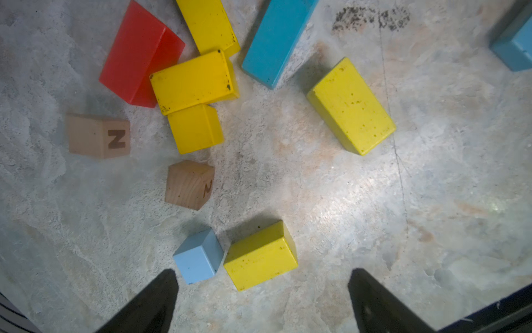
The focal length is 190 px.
- left or right from the gripper to the small yellow block at x=200, y=81: left
- the small yellow block at x=200, y=81 ahead of fingertips along the approach axis: 8.1 centimeters
- TCP aim correction toward the larger yellow block at x=204, y=13: left by 4.3 centimeters, then up by 12.1 centimeters
- Wrist image vertical direction from the tool axis for the small yellow block at x=200, y=81: up
